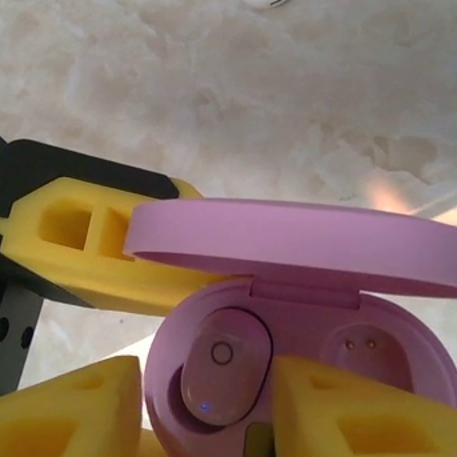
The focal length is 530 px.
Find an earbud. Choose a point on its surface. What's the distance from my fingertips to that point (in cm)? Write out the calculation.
Where the fingertips would meet: at (207, 380), depth ≈ 9.3 cm
Earbud: at (225, 367), depth ≈ 9.8 cm
Ahead = object depth - fingertip depth = 9.8 - 9.3 = 0.5 cm
Right of the fingertips ≈ 0.3 cm
Down from the fingertips ≈ -0.1 cm
Total distance = √(ahead² + right² + down²) = √(0.5² + 0.3² + (-0.1)²) = 0.6 cm
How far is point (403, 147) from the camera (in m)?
0.334
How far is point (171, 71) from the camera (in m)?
0.411
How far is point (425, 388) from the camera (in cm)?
9.1
